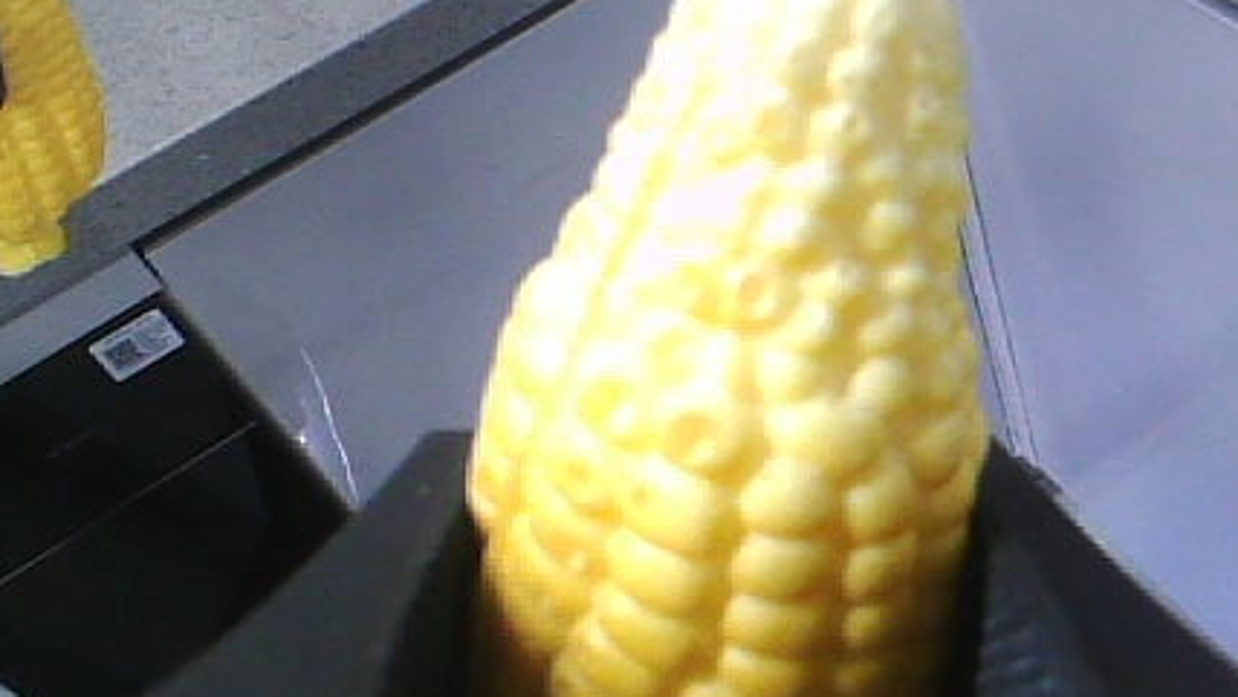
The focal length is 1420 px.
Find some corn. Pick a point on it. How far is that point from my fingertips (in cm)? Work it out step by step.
Where the fingertips would meet: pixel (717, 533), depth ≈ 12.0 cm
Corn: pixel (733, 441), depth ≈ 9.0 cm
Forward = object depth - fingertip depth = 9.0 - 12.0 = -3.0 cm
Right of the fingertips ≈ 0.1 cm
Down from the fingertips ≈ -1.3 cm
Total distance = √(forward² + right² + down²) = √((-3.0)² + 0.1² + (-1.3)²) = 3.3 cm
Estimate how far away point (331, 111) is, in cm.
75.4
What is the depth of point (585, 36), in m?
0.81
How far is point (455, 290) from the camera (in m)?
0.81
